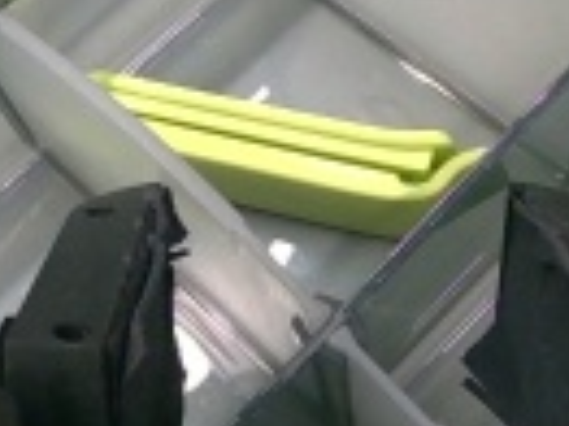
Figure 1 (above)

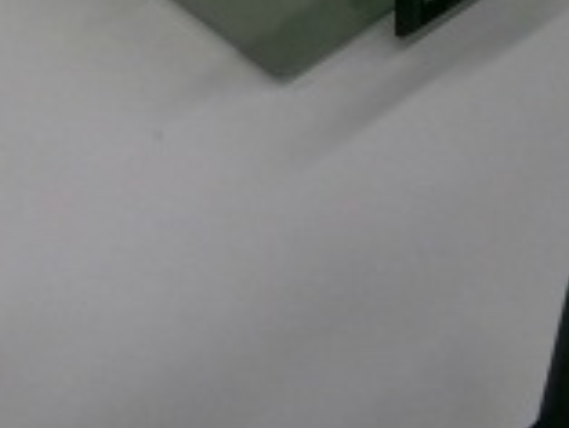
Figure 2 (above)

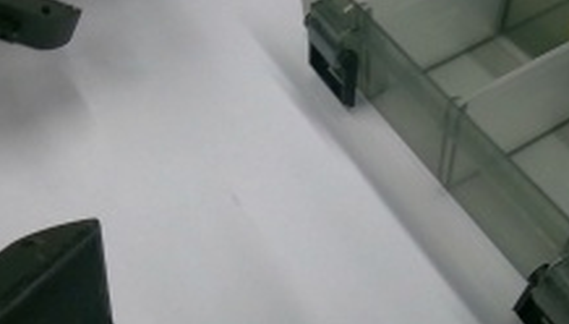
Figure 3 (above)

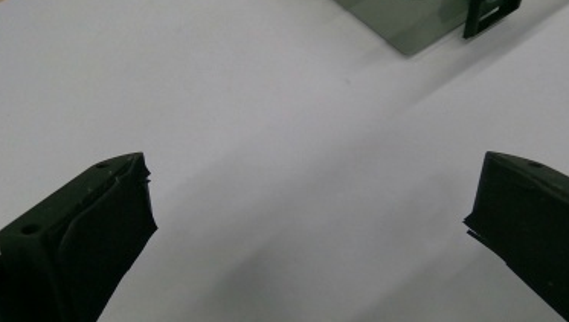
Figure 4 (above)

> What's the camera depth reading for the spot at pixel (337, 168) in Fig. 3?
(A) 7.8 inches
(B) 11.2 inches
(A) 7.8 inches
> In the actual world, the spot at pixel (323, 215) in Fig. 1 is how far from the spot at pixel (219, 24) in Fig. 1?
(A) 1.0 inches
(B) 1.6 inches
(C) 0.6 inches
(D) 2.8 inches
(B) 1.6 inches
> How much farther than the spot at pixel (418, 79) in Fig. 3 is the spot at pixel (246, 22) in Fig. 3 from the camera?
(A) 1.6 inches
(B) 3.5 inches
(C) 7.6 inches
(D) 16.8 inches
(B) 3.5 inches
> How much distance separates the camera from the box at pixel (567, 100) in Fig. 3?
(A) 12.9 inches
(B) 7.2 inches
(B) 7.2 inches
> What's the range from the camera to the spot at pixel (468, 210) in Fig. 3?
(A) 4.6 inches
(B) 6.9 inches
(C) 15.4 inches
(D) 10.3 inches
(B) 6.9 inches
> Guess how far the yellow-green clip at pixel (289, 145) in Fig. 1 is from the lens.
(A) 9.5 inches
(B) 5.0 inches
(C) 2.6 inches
(B) 5.0 inches
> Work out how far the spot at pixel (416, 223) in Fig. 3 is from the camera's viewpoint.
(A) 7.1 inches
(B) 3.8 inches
(A) 7.1 inches
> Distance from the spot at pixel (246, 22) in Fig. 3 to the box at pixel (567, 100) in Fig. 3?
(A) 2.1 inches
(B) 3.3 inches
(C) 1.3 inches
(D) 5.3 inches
(D) 5.3 inches
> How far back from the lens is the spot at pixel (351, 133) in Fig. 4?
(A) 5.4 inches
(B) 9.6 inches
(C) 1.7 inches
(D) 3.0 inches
(A) 5.4 inches
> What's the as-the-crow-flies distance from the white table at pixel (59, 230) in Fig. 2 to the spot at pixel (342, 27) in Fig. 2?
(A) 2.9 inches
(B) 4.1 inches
(A) 2.9 inches
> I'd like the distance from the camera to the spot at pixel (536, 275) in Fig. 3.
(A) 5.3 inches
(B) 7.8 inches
(A) 5.3 inches
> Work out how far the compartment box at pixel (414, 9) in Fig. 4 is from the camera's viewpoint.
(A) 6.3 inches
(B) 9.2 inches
(A) 6.3 inches
